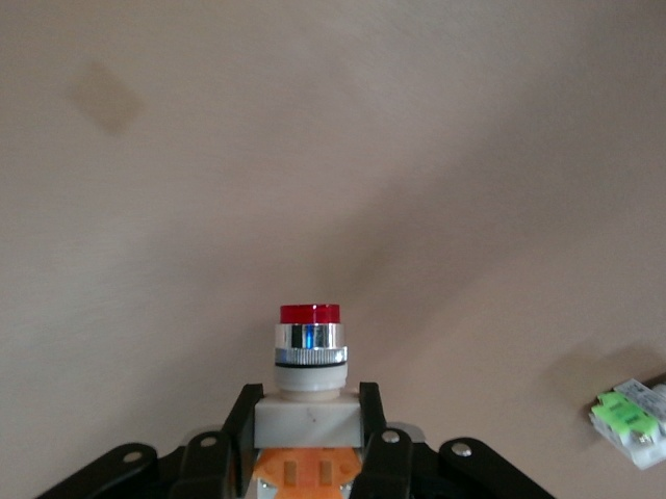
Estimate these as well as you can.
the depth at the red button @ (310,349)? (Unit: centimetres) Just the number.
15.5
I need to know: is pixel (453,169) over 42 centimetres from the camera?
No
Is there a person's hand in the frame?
No, no hand visible.
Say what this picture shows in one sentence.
A black two-finger gripper is holding a red-topped push button or indicator unit with a white and orange body above a plain beige surface.
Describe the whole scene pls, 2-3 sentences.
Black gripper fingers at the bottom of the frame hold a part with a red cap, a shiny metal ring, and a white and orange body. Another part, in green and white, is partly cut off at the right edge. The background is a plain beige surface with soft shadows and a slightly darker diamond-shaped patch at upper left.
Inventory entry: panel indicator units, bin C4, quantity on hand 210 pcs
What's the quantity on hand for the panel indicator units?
The quantity on hand is 210 pcs.
